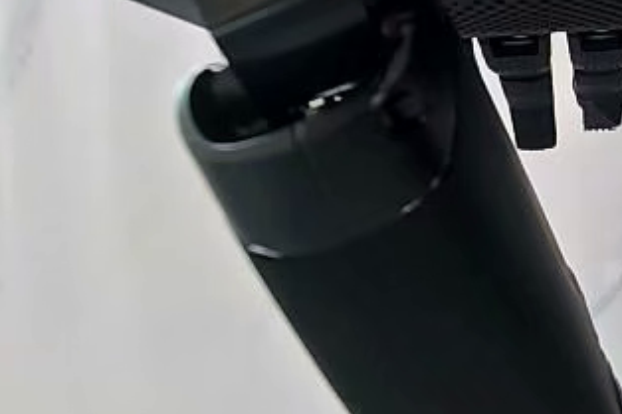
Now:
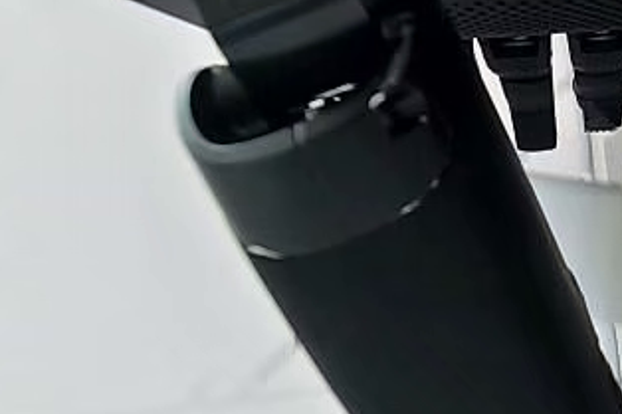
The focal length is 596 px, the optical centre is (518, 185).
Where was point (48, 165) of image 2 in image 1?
hidden
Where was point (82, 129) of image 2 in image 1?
hidden
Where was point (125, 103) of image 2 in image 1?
hidden
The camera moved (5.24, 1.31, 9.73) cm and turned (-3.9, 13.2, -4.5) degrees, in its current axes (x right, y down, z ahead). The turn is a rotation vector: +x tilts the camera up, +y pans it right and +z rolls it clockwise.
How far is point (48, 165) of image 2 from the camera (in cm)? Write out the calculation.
Same point in image 1: hidden, so can't triangulate
Depth by eye ≈ 52.0 cm
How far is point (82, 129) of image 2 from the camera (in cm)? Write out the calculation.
Same point in image 1: hidden, so can't triangulate
Depth by eye ≈ 52.2 cm
